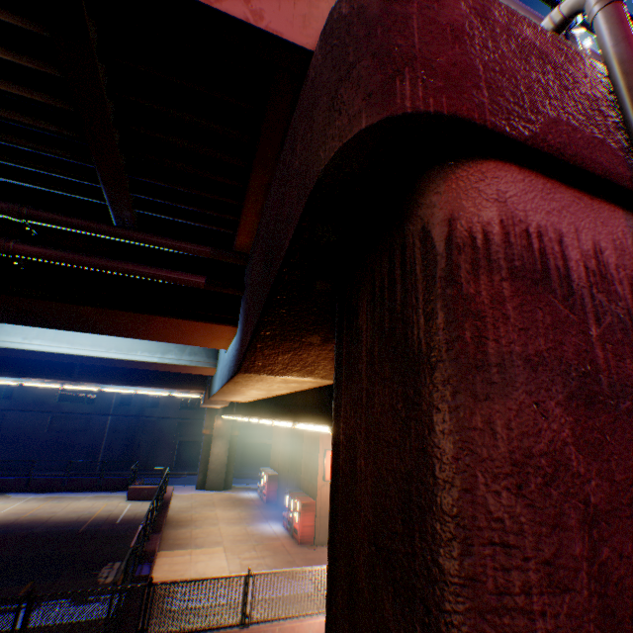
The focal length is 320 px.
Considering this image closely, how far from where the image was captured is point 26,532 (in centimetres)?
1616

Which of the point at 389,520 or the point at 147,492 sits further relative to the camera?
the point at 147,492

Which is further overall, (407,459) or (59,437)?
(59,437)

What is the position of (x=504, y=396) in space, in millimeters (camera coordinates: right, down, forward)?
(826, 349, 1387)

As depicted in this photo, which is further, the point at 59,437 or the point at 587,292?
the point at 59,437

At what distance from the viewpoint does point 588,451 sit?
1406 millimetres

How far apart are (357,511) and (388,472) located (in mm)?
433

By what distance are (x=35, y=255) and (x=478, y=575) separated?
5611mm

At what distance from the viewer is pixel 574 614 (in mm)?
1170

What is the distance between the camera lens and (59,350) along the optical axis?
28.9 ft

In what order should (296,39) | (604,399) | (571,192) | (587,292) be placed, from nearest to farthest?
(604,399)
(587,292)
(571,192)
(296,39)

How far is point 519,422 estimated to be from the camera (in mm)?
1357

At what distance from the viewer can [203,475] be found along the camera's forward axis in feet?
90.6

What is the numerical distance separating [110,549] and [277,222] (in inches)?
750

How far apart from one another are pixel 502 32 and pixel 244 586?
11.7 m

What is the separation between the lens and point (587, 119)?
2.14 m

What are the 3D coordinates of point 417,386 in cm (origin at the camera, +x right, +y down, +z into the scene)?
(50, 34, 155)

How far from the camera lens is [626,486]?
1.43 metres

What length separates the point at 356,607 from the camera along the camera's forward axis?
1744 millimetres

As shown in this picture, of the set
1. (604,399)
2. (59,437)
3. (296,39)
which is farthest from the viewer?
(59,437)

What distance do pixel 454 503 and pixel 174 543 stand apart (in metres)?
19.6

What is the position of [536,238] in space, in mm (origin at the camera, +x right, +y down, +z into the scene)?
(1188, -419, 1708)

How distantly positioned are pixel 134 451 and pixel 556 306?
149ft
